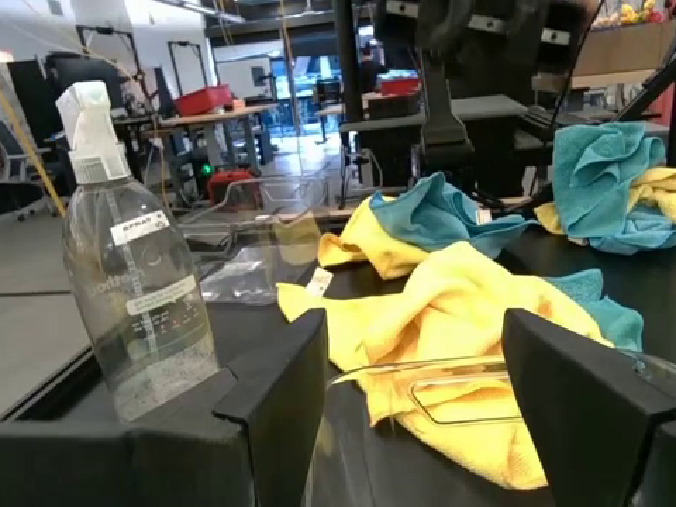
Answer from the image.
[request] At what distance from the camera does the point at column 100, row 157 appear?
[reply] about 299 millimetres
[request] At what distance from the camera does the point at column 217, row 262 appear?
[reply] about 676 millimetres
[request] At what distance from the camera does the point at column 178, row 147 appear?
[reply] about 4885 millimetres
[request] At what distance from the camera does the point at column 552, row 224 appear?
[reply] about 641 millimetres
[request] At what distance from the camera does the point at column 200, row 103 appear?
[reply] about 4566 millimetres
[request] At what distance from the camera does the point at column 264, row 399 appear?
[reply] about 65 millimetres
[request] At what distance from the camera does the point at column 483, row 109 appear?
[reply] about 1091 millimetres
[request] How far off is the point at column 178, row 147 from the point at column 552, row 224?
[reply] about 4790 millimetres
